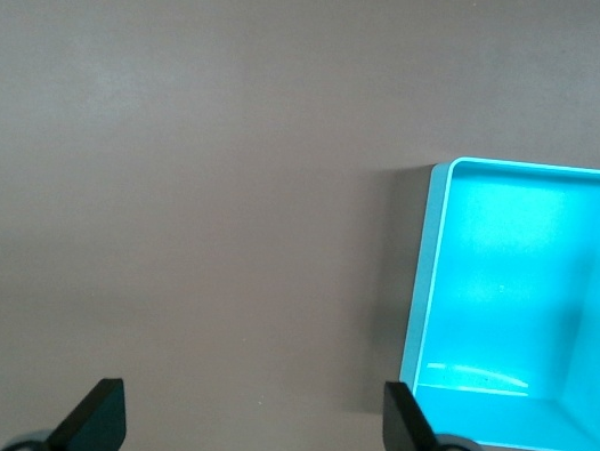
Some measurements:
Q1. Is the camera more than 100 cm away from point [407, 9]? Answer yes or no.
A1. No.

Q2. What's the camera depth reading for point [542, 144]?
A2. Approx. 54.1 cm.

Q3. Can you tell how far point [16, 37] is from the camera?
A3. Approx. 52.9 cm.

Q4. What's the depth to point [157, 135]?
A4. Approx. 54.7 cm.

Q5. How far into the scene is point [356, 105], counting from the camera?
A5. Approx. 53.7 cm.

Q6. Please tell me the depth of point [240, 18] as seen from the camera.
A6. Approx. 52.1 cm.

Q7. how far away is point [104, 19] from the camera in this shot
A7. Approx. 52.4 cm.

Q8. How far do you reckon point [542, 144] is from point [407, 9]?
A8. Approx. 22.9 cm.

